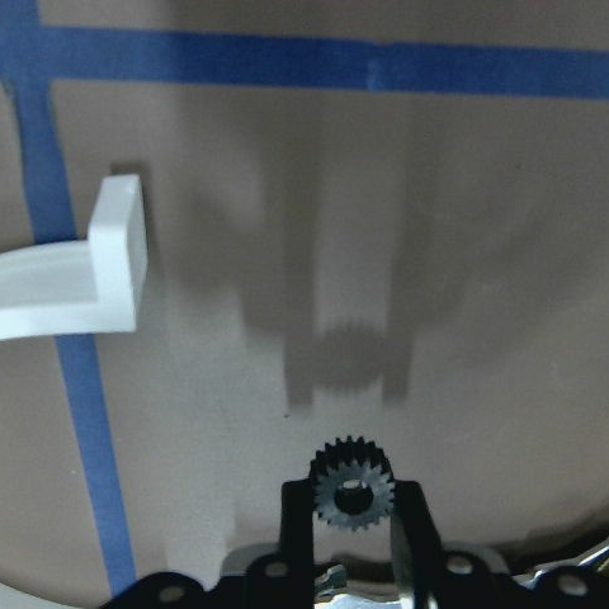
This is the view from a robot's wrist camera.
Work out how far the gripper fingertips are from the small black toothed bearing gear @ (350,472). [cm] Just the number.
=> 2.1
